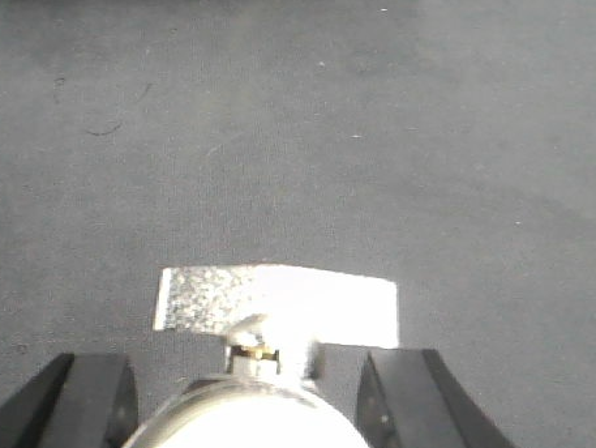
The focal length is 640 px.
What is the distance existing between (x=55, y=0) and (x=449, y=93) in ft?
1.677

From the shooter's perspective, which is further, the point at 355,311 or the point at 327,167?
the point at 327,167

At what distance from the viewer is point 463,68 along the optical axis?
754mm

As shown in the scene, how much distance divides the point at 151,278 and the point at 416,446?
48.9 cm

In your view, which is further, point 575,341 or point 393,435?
point 575,341

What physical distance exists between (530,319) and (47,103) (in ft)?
1.741

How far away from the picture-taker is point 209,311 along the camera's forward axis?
0.426ft

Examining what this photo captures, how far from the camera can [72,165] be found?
63.4cm

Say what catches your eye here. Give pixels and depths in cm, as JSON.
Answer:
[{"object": "flat handle", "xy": [278, 306], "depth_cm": 12.7}]

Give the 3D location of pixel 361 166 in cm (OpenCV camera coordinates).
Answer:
(6.4, -5.8, 65.4)

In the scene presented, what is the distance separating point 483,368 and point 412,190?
0.615 ft

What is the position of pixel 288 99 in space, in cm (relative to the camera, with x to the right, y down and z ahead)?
(-1.0, -13.7, 70.8)

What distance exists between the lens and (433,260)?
0.591 m

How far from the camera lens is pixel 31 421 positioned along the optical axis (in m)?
0.091

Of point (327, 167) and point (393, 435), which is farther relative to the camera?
point (327, 167)

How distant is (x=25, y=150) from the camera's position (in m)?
0.644

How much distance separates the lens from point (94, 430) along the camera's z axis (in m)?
0.092

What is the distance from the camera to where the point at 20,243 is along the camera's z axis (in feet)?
1.873
